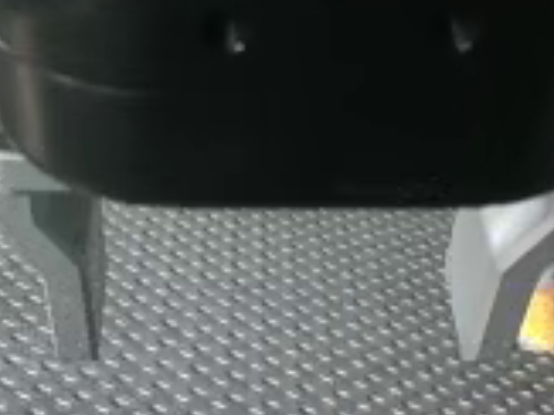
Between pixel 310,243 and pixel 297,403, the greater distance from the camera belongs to pixel 310,243.
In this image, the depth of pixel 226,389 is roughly 55 cm.
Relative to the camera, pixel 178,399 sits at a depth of 54 cm.
